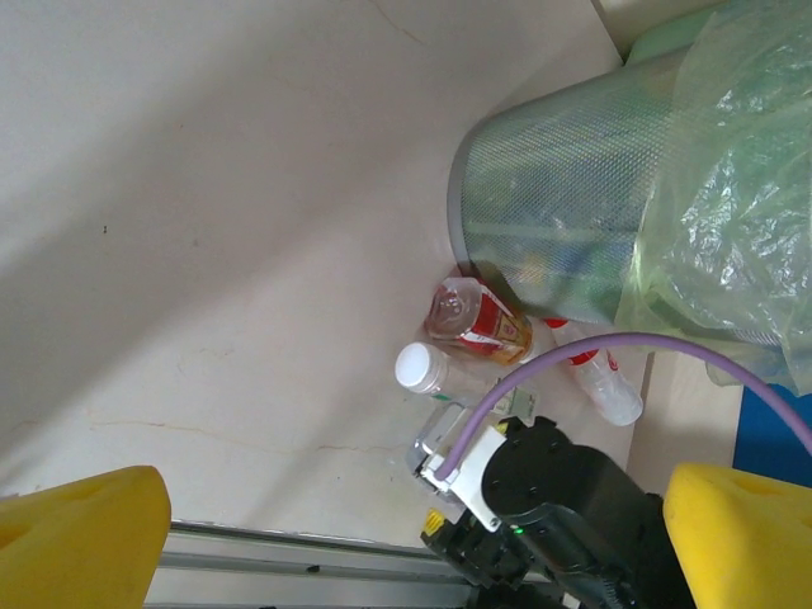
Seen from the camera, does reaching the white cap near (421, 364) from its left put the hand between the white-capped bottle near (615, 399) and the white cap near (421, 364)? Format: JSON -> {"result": "no"}
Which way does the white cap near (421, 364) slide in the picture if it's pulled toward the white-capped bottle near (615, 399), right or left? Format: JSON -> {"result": "right"}
